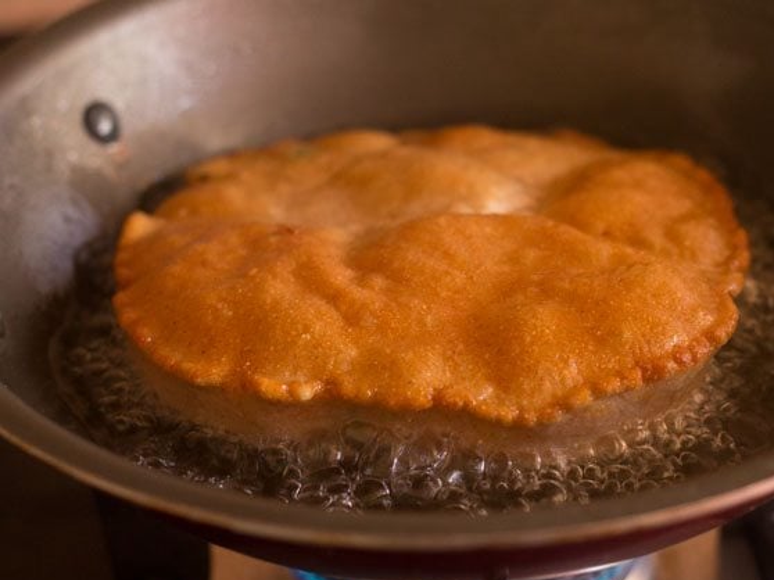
Point (384, 49) has a depth from the camera of 39.9 cm.
Straight-line distance, point (384, 49) to the crispy fried dough located at (436, 271): 9.8 cm.
The straight-line distance between point (408, 305) and point (543, 304) is 2.8 cm.
From the viewpoint of this photo, the crispy fried dough is 32.4 cm away.
The camera sees point (226, 426) at a depth of 31.8 cm.
Point (408, 305) is at a depth of 31.6 cm.
